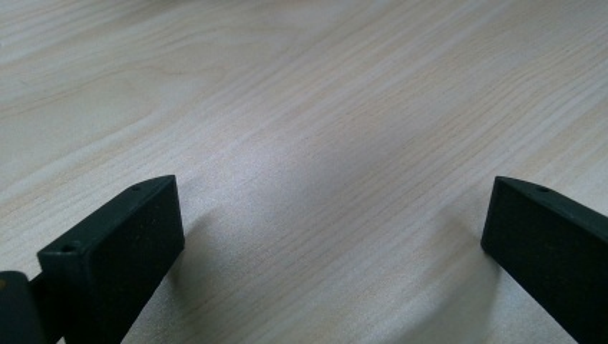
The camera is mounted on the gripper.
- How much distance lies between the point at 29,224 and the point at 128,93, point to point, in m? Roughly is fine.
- About 0.05 m
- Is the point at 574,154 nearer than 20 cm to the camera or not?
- Yes
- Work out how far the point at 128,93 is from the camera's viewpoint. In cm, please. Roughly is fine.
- About 11 cm
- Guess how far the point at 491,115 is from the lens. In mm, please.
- About 112 mm
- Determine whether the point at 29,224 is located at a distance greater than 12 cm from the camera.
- No
